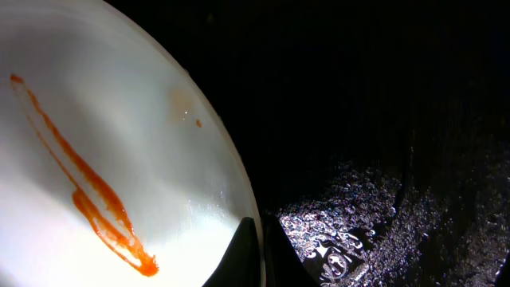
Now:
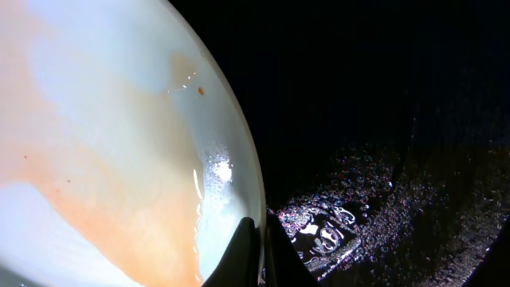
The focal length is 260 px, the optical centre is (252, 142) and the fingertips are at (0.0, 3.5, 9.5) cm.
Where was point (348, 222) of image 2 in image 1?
[355, 247]
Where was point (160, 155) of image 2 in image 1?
[164, 179]
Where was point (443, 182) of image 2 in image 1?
[445, 206]
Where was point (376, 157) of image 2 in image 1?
[377, 184]
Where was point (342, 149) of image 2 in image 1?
[344, 177]
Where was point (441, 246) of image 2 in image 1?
[450, 271]
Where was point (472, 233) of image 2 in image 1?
[480, 258]
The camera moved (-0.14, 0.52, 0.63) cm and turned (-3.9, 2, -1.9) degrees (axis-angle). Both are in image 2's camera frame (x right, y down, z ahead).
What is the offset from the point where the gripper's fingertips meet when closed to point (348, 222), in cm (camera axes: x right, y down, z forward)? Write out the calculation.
Match in image 1: (355, 247)
Lens distortion: small
Without the rotation = (355, 247) rotated by (3.9, -2, 1.9) degrees = (339, 229)
Shift in x = 339 - 348 = -9 px, too small to triangulate
Depth ≈ 10.2 cm
Right of the camera = (x - centre x) · depth / focal length = (348 - 252) · 10.2 / 260 = 3.8 cm
Down from the camera = (y - centre y) · depth / focal length = (222 - 142) · 10.2 / 260 = 3.1 cm
Offset = (right, down, depth) - fingertips = (3.8, 3.1, 10.2) - (0.0, 3.5, 9.5) = (3.8, -0.4, 0.7) cm
Between the fingers? maybe
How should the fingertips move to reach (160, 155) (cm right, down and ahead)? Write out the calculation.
Match in image 1: (164, 179)
Lens distortion: small
Without the rotation = (164, 179) rotated by (3.9, -2, 1.9) degrees = (154, 158)
Shift in x = 154 - 160 = -6 px, too small to triangulate
Depth ≈ 10.3 cm
Right of the camera = (x - centre x) · depth / focal length = (160 - 252) · 10.3 / 260 = -3.6 cm
Down from the camera = (y - centre y) · depth / focal length = (155 - 142) · 10.3 / 260 = 0.5 cm
Offset = (right, down, depth) - fingertips = (-3.6, 0.5, 10.3) - (0.0, 3.5, 9.5) = (-3.6, -3.0, 0.8) cm
Between the fingers? no
